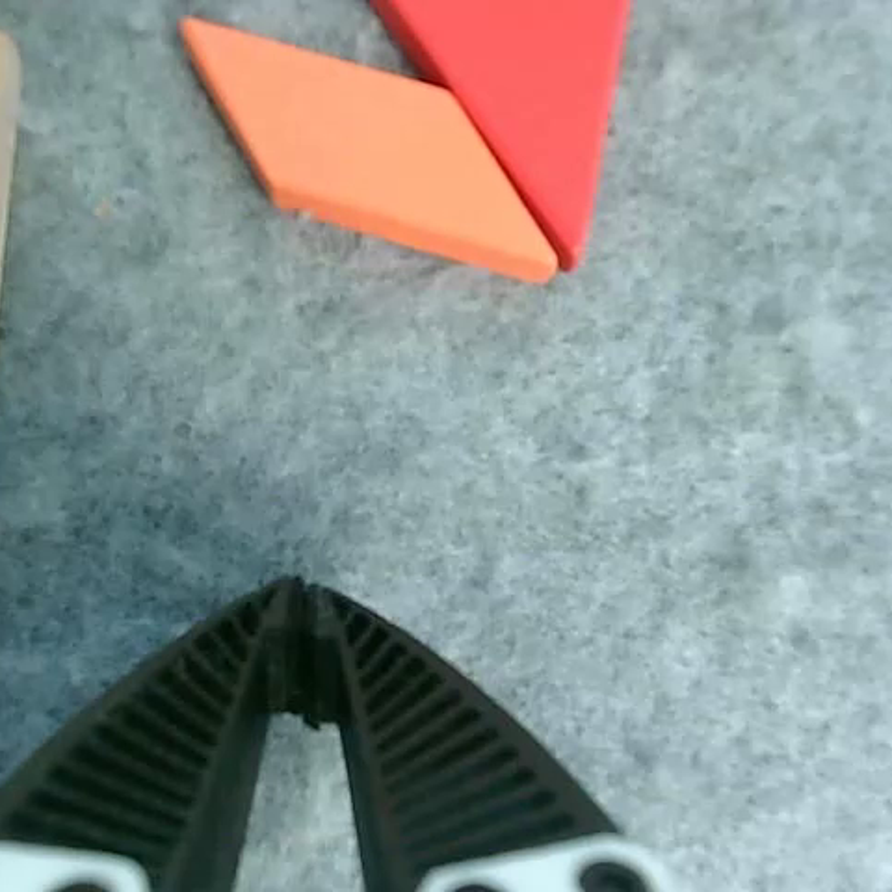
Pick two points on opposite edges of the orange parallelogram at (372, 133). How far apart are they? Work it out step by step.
Physical span ≈ 2.6 cm
Edge pixels: (345, 225), (391, 73)
Apparent span = √((391 - 345)² + (225 - 73)²) = 159 px
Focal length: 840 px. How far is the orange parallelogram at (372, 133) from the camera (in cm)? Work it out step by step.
Depth = focal length · physical span / apparent span = 840 · 2.6 / 159 = 13.7 cm
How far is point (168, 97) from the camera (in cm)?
14.7
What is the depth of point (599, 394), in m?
0.141
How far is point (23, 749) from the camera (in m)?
0.132
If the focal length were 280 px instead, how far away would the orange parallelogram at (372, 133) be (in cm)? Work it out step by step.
Depth = focal length · physical span / apparent span = 280 · 2.6 / 159 = 4.6 cm
